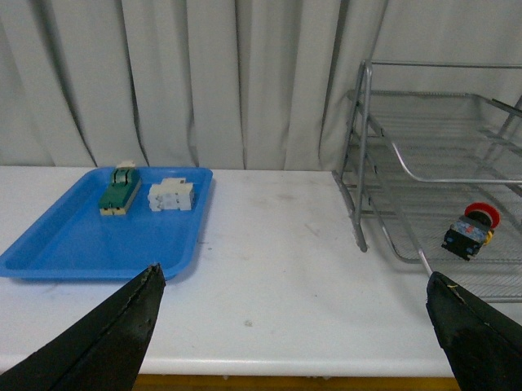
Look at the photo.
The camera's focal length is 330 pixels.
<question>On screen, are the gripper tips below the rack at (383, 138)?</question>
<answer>yes</answer>
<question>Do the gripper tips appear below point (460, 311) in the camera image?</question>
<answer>no</answer>
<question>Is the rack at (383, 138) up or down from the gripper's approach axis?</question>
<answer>down</answer>
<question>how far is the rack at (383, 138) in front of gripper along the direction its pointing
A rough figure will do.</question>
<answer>~13 in</answer>
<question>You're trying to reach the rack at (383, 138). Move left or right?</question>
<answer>right</answer>
